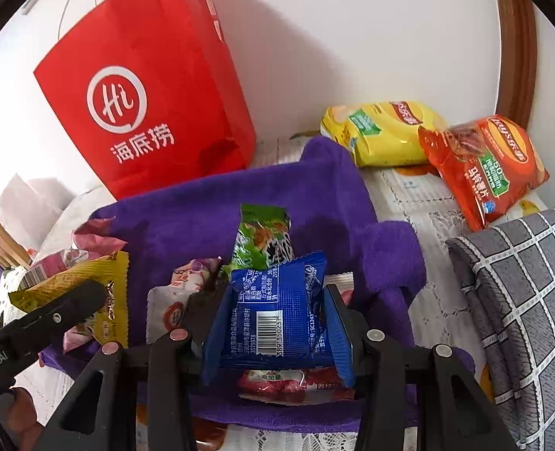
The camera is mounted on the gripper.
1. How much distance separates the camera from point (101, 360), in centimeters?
5.3 cm
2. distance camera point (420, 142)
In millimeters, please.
211 mm
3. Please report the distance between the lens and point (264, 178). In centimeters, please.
22.6 cm
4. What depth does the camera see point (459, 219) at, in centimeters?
17.2 cm
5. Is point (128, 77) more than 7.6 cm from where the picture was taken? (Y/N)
Y
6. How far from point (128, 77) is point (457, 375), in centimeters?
31.0 cm
